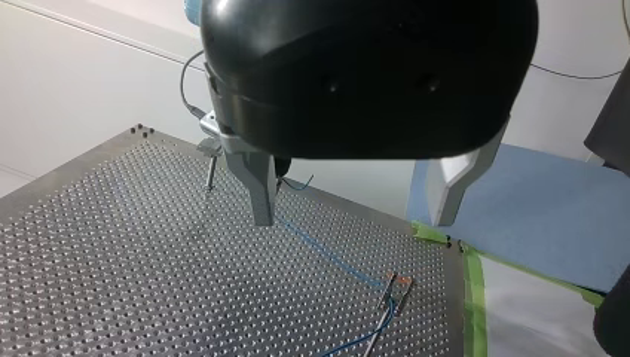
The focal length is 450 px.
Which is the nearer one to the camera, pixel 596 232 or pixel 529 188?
pixel 596 232

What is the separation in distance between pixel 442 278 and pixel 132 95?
122.6 cm

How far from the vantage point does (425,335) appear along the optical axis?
0.745 metres

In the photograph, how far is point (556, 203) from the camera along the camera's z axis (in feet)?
4.000

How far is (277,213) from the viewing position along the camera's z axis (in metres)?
0.928

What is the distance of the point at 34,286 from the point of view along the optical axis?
609 mm

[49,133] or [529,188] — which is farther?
[49,133]

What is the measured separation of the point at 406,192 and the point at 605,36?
2.393ft

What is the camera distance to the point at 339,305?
0.744 metres

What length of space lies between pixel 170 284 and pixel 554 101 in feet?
4.234

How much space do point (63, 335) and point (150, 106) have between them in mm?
1157

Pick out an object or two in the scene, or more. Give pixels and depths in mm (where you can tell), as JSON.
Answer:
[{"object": "clip post", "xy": [391, 296], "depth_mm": 789}, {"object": "cable", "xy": [335, 256]}]

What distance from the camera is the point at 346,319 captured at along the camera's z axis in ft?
2.377

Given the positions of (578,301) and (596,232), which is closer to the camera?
(578,301)

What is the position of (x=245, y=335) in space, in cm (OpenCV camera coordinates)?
(-10.5, 20.1, 63.8)

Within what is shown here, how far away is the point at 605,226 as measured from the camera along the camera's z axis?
3.814ft

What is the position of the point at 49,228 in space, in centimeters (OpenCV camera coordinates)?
(-42.3, 5.6, 70.9)

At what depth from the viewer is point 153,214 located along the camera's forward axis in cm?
81.1
